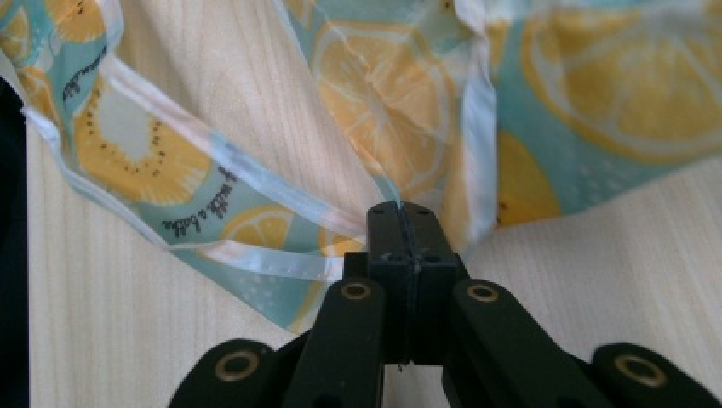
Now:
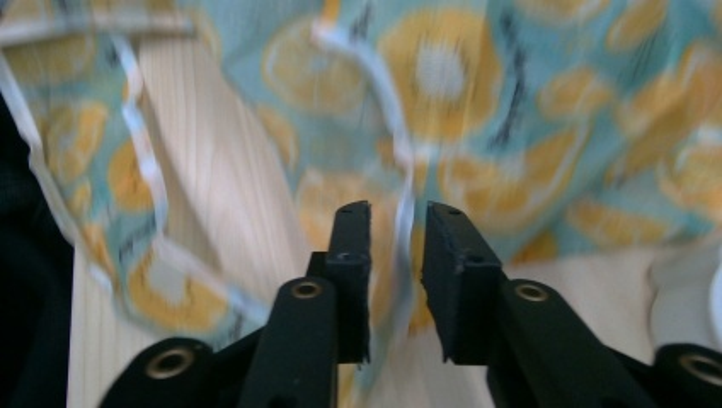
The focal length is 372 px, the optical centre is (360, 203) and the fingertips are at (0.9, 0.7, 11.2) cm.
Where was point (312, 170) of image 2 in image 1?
[334, 20]
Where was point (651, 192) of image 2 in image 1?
out of view
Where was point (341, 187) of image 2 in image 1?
[376, 42]
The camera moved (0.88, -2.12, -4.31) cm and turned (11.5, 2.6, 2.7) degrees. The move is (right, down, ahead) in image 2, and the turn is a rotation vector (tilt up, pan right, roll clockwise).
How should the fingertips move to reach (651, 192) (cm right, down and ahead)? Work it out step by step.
In image 1: out of view, so can't triangulate
Depth ~ 17.0 cm
Right of the camera ~ 13.5 cm
Down from the camera ~ -0.5 cm
Offset = (right, down, depth) - fingertips = (13.5, -0.5, 17.0) - (0.9, 0.7, 11.2) = (12.6, -1.2, 5.8) cm
Would closing now pinch that exact spot? no
